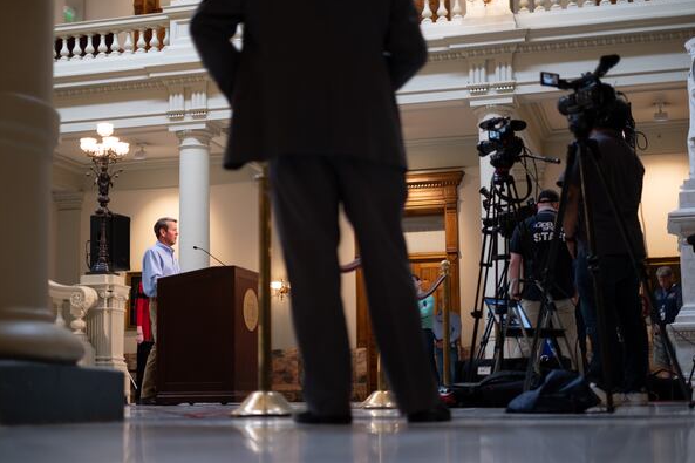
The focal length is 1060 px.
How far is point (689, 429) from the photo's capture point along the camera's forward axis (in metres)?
2.73

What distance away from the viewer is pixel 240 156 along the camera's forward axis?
2836mm

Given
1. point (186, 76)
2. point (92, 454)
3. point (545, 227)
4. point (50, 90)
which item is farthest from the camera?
point (186, 76)

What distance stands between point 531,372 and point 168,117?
35.2 feet

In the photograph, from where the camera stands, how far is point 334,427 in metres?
2.72

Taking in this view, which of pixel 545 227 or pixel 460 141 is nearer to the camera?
pixel 545 227

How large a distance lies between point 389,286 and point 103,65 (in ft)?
42.2

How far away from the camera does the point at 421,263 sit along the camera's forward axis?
16.8 metres

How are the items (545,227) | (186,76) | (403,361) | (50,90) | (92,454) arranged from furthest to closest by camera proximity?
1. (186,76)
2. (545,227)
3. (50,90)
4. (403,361)
5. (92,454)

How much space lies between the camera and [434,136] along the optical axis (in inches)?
653

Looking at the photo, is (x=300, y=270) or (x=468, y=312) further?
(x=468, y=312)

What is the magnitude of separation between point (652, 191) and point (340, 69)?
13.9m

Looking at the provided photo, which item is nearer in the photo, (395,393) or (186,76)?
(395,393)

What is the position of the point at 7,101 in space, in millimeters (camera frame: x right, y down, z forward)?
(-992, -380, 3102)

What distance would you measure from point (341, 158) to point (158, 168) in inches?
630

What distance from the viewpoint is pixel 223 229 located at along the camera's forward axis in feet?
58.9

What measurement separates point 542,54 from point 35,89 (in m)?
10.6

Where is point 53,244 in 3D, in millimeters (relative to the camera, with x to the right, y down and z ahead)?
(-5146, 226, 18597)

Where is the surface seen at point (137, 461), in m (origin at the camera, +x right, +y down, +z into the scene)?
(-0.36, 0.39, 1.81)

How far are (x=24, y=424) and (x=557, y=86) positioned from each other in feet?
7.99

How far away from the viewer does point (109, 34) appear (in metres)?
17.4

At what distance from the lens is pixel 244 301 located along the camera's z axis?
28.5 ft

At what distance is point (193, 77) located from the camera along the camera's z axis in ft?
46.5
